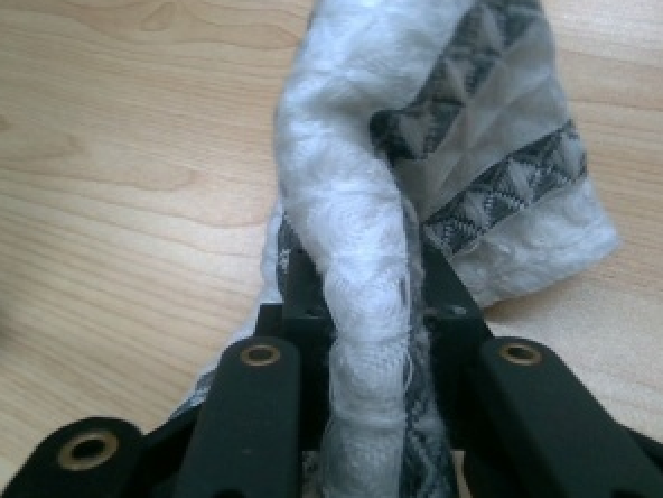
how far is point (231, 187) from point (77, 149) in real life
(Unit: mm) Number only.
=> 61
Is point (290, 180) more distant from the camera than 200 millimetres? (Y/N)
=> N.
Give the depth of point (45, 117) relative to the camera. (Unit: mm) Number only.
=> 171
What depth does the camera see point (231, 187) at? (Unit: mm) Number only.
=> 146
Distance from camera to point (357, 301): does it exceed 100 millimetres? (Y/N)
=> N.
